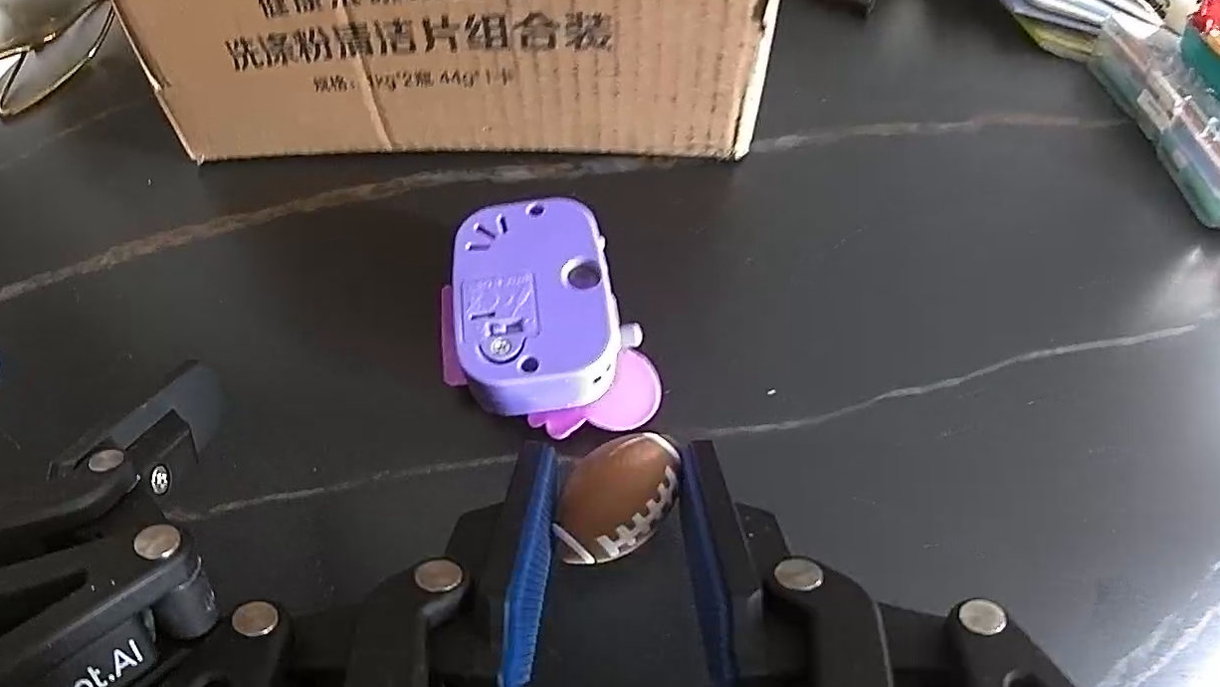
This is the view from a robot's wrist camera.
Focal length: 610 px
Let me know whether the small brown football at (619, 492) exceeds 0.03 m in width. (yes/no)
no
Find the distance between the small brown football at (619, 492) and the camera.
4.2 in
